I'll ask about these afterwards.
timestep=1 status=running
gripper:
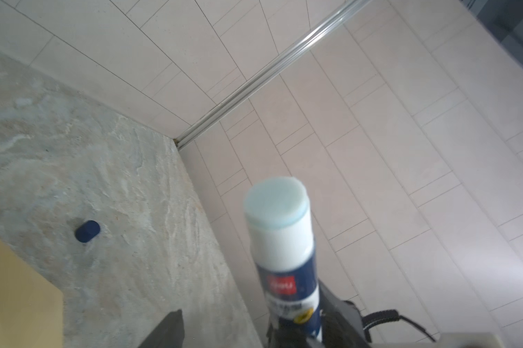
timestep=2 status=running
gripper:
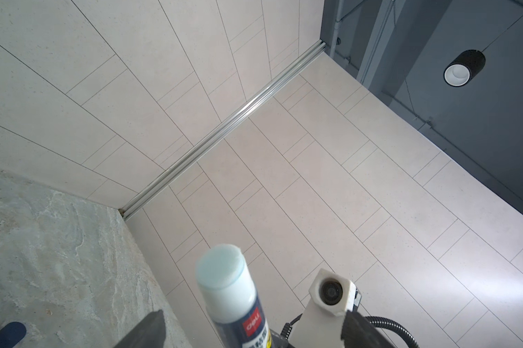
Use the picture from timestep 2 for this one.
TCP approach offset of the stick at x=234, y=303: 0.01 m.
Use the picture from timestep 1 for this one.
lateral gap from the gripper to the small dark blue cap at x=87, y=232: Left: 0.25 m.
